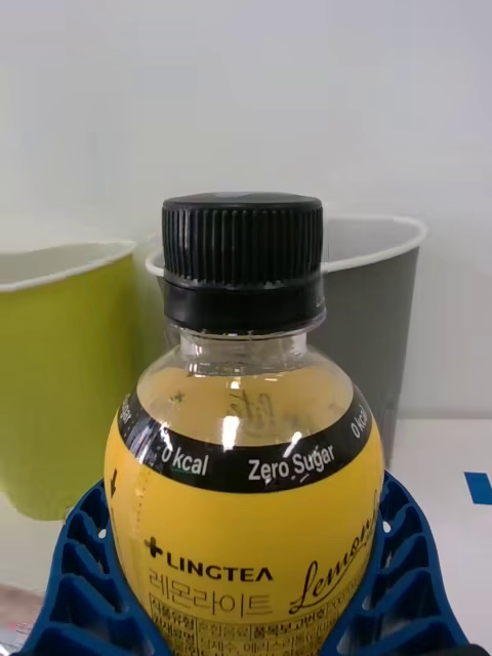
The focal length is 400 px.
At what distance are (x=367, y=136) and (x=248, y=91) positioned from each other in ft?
0.36

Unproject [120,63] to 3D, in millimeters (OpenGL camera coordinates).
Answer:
(-112, 240, -359)

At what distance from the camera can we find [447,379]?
43.5 centimetres

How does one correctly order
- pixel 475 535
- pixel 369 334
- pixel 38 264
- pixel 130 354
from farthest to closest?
pixel 38 264
pixel 130 354
pixel 475 535
pixel 369 334

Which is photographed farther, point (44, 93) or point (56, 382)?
point (44, 93)

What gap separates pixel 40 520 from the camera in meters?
0.37

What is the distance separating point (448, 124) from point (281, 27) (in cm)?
15.8

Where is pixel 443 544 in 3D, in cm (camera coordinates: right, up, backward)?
(15.1, -16.4, -30.2)

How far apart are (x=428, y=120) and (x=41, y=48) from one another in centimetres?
35.3

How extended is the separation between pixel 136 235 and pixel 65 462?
0.765 feet

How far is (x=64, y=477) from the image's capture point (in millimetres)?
357

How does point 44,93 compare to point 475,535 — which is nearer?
point 475,535

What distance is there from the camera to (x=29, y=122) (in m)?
0.40

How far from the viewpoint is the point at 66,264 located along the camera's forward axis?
43.7cm

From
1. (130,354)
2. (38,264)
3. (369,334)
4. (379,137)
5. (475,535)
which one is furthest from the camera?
(38,264)

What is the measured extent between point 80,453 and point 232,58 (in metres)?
0.37

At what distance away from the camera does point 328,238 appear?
1.254ft

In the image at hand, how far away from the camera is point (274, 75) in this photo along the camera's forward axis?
338 millimetres

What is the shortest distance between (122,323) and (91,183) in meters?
0.16

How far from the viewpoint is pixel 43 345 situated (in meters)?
0.31

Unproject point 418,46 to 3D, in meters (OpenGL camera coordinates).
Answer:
(0.136, 0.221, -0.311)

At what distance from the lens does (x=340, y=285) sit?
223mm
